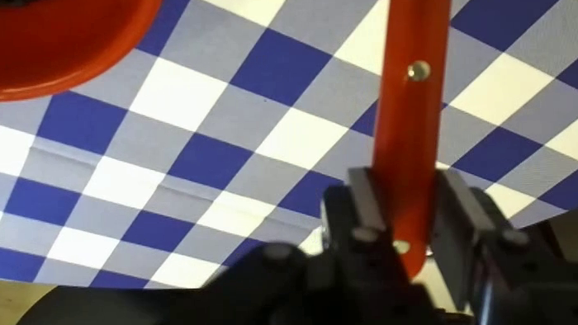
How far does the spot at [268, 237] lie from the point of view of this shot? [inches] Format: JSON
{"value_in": 17.8}
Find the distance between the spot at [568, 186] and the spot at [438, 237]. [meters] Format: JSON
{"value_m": 0.307}
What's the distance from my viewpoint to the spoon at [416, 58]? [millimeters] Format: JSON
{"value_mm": 145}
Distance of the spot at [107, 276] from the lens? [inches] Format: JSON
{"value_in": 19.0}
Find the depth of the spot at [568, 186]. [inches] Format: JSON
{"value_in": 16.5}
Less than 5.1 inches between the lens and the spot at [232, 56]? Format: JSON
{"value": false}
